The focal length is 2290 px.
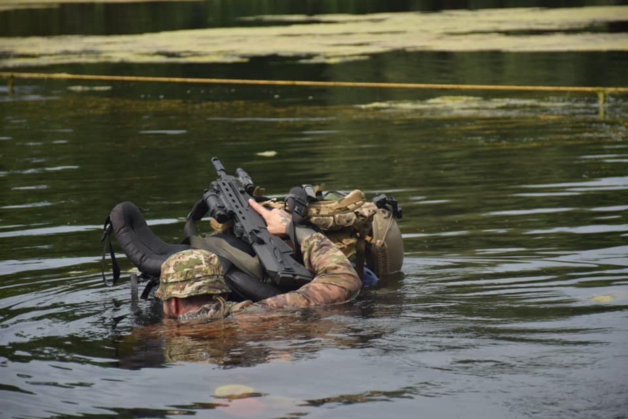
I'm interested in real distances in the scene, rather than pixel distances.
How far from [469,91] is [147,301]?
2865 centimetres

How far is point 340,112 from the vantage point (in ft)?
136

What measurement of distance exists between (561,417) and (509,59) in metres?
42.8

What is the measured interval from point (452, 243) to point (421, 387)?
8137 millimetres

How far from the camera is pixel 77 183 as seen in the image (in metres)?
29.0

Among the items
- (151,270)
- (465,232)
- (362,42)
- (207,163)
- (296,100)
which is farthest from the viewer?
(362,42)

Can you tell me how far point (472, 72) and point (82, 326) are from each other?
113 ft

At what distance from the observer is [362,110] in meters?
41.8

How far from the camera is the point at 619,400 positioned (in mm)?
11187

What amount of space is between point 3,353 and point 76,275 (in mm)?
4755

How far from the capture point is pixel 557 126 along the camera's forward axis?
117 ft

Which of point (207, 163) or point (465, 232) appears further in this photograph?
point (207, 163)

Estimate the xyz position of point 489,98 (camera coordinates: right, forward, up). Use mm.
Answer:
(3309, 43312, 2103)

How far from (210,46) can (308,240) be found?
46813 mm

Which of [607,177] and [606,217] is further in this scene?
[607,177]

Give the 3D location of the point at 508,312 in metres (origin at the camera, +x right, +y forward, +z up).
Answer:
(1.28, 15.11, -0.67)

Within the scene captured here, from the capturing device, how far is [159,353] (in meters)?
14.0

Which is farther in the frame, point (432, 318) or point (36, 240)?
point (36, 240)

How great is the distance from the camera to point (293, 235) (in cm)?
1606

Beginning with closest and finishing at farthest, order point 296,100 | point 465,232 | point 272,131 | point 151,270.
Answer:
point 151,270 → point 465,232 → point 272,131 → point 296,100

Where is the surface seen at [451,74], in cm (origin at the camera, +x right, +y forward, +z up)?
(294, 4916, 289)

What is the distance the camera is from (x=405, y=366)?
1279 cm

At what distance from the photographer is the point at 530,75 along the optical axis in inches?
1864
